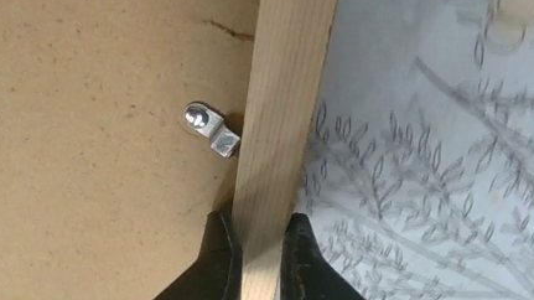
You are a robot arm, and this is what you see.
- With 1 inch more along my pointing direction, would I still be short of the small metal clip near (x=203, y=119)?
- nope
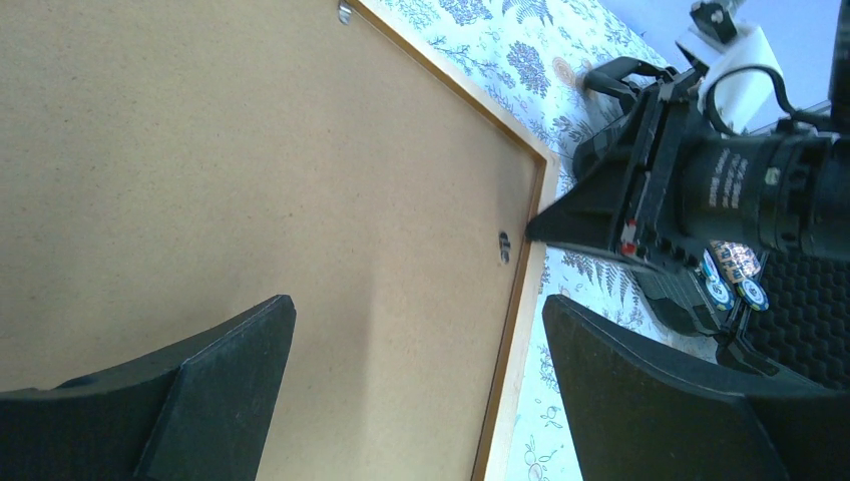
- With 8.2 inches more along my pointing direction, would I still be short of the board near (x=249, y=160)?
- nope
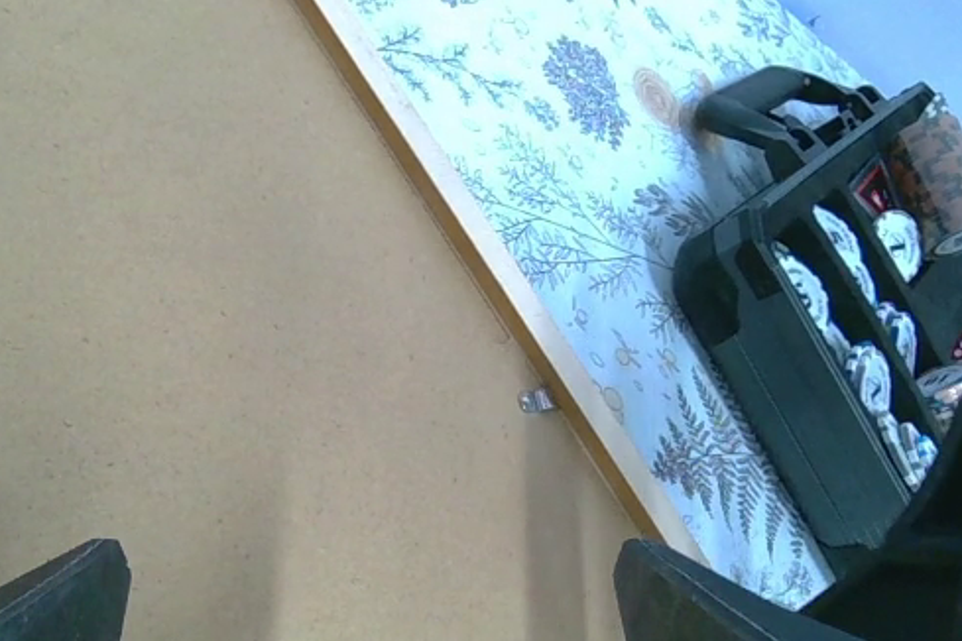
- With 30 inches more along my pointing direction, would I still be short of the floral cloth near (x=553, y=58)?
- nope
